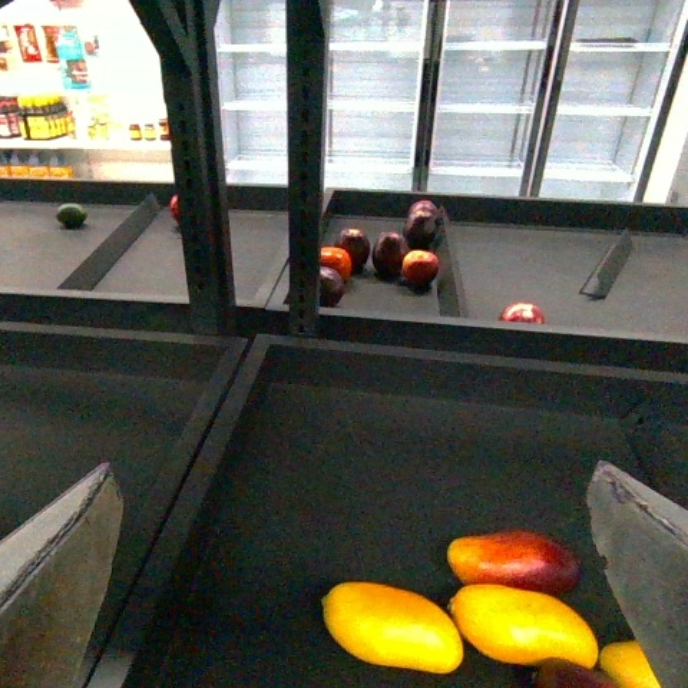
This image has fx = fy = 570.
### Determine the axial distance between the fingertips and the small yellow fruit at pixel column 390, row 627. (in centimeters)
22.4

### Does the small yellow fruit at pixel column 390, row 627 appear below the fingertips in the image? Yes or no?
yes

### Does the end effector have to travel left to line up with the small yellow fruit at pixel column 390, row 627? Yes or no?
no

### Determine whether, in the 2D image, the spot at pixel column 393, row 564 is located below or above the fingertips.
below

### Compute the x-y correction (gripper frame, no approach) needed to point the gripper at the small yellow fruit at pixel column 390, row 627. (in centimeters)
7.2 right, then 37.3 down

